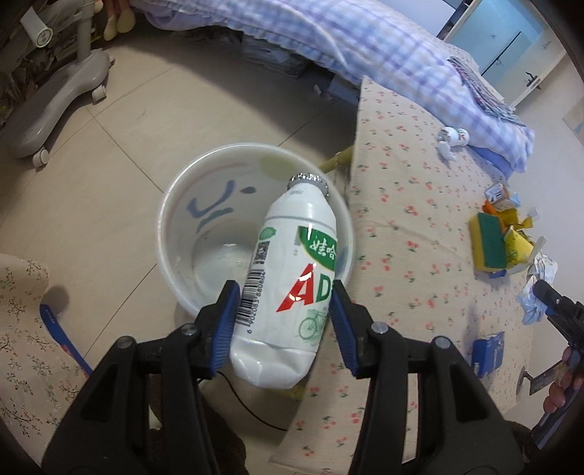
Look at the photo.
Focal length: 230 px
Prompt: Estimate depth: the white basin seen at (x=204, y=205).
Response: 27.1 cm

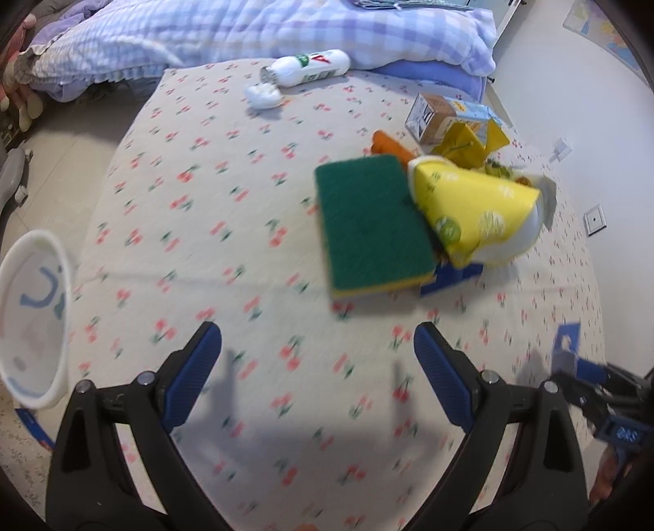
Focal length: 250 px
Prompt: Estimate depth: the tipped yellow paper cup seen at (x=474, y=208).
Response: 10.8 cm

